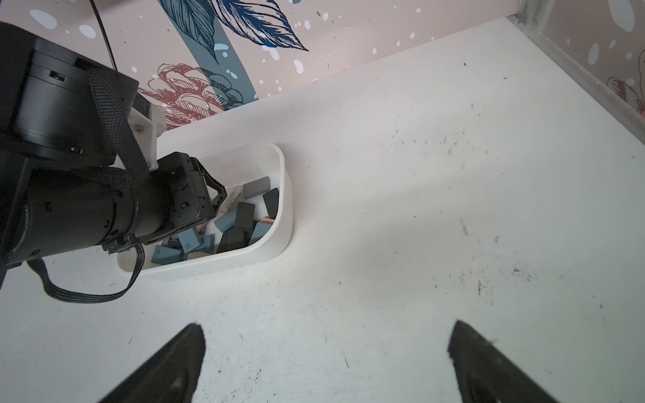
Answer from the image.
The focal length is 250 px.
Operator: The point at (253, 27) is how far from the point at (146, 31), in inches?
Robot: 7.8 in.
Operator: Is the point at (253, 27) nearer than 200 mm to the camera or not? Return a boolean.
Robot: False
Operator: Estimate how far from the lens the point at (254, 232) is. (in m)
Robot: 0.360 m.
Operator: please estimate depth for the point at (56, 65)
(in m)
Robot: 0.138 m.
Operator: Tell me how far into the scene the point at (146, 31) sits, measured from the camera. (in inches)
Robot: 18.4 in.
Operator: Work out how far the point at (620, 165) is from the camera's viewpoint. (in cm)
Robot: 28.7 cm.
